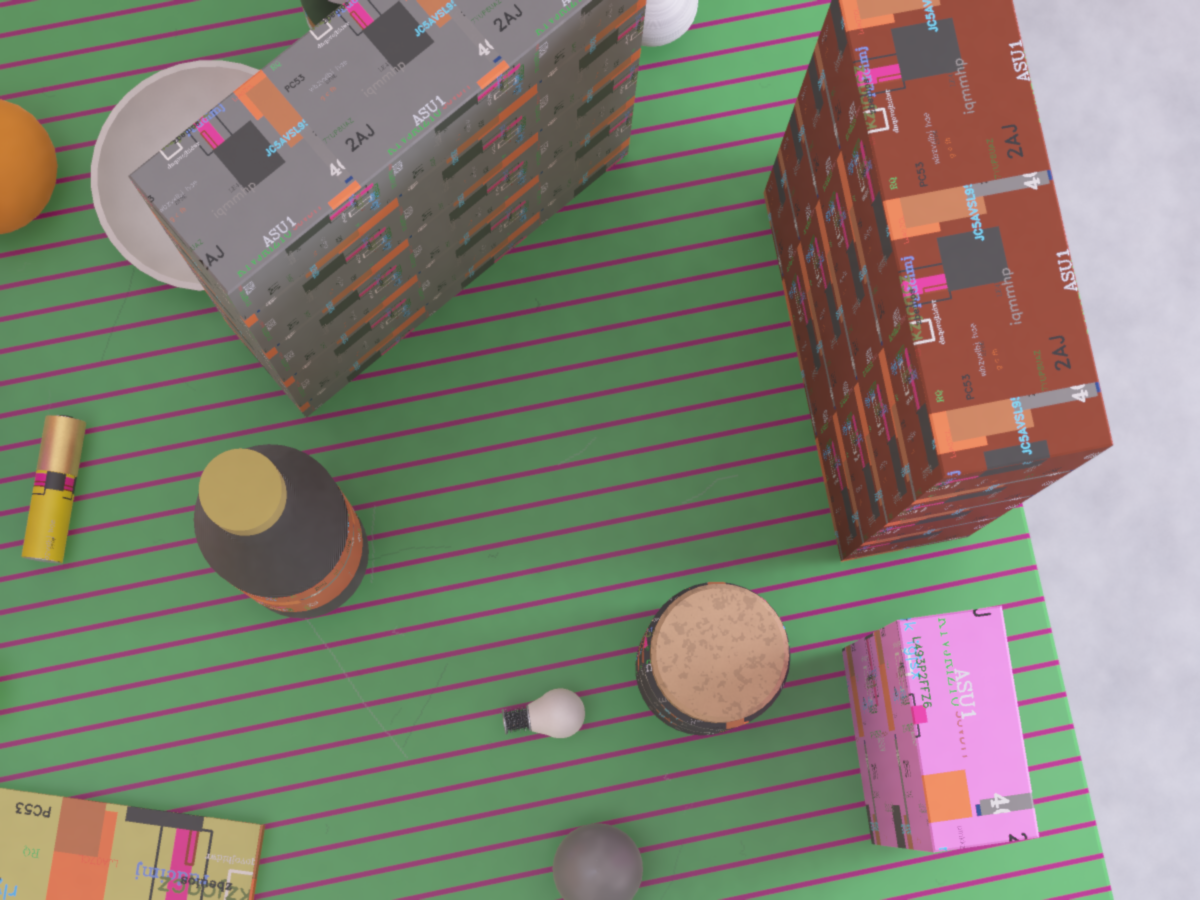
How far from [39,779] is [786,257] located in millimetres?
409

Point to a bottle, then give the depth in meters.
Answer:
(280,530), 0.936 meters

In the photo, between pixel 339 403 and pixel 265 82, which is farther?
pixel 339 403

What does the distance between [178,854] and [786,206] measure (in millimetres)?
392

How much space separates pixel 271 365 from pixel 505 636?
187mm

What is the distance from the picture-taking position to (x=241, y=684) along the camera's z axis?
1120 millimetres

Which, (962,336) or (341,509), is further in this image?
(341,509)

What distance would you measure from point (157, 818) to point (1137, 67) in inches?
45.54

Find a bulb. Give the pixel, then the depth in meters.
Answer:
(548, 715), 1.100 meters

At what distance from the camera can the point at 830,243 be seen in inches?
38.77

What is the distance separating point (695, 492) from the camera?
113.6 centimetres

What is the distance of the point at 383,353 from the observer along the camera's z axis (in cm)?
113.9

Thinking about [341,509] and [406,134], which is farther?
[341,509]

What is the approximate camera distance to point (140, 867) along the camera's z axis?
1.097 m

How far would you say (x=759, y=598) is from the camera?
39.64 inches

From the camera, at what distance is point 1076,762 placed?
44.20 inches

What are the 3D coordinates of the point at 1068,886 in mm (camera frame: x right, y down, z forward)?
(210, 196, 1115)

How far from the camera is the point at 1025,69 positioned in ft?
2.817

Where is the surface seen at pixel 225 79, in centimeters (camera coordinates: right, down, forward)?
(-17.2, -17.0, 113.9)
